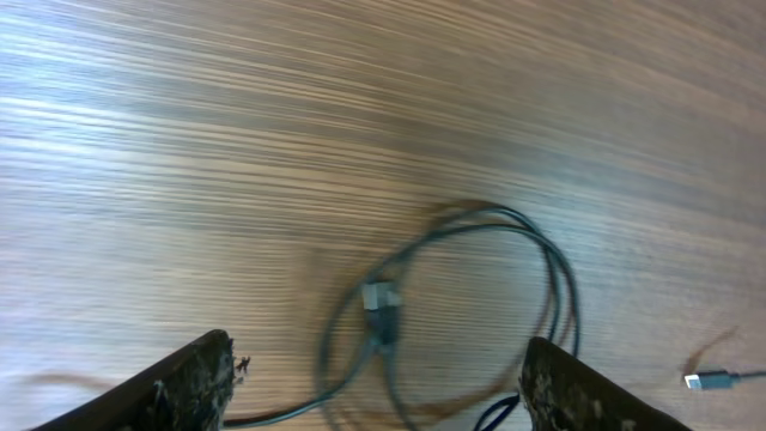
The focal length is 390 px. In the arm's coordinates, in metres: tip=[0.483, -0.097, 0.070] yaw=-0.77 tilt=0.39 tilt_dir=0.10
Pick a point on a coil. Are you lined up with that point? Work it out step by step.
Coil: at (382, 297)
Going straight down, the gripper lands at: (335, 263)
Error right in the image ≈ 0.022 m
Error up in the image ≈ -0.017 m
Image right, in the arm's axes = (cos(yaw), sin(yaw)) = (cos(-0.77), sin(-0.77)) = (0.718, -0.696)
Image up, in the arm's axes = (-sin(yaw), cos(yaw)) = (0.696, 0.718)
Move = error right × image right + error up × image up = 0.022 × (0.718, -0.696) + (-0.017) × (0.696, 0.718) = (0.004, -0.028) m
Target = tip + move = (0.483, -0.097) + (0.004, -0.028) = (0.487, -0.125) m
Distance to move = √(0.004² + (-0.028)²) = 0.028 m
Lined up (within 0.02 m)? 0.028 ≥ 0.02, so no
